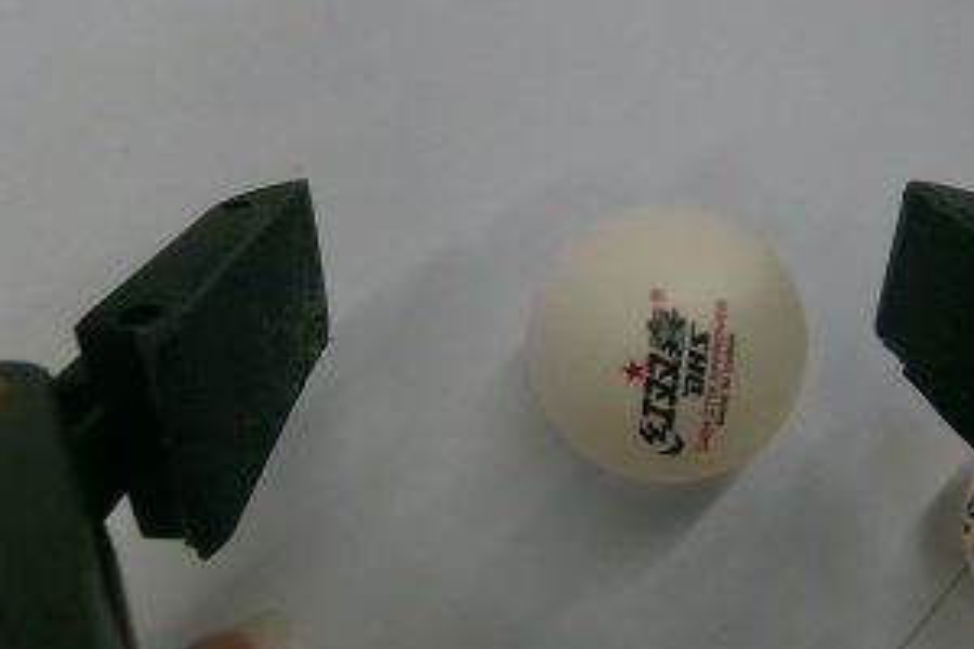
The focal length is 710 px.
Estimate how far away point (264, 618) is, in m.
0.10
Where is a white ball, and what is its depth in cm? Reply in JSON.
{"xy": [667, 339], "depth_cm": 8.2}
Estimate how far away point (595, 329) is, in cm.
8.5
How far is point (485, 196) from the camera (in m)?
0.13
